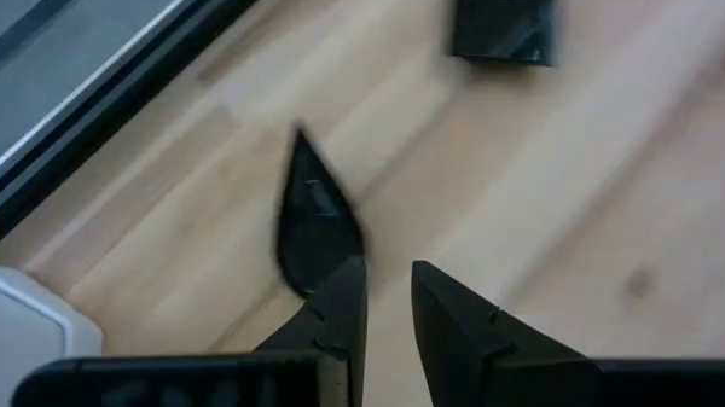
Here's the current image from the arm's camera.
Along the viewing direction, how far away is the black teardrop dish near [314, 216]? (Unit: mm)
208 mm or so.
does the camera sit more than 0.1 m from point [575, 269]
Yes.
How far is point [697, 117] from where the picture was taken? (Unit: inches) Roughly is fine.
Approximately 9 in.
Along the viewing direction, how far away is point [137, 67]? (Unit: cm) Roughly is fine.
23 cm or so.
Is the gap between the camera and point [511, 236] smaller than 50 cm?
Yes.
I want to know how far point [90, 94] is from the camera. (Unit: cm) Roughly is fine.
That's 22 cm.
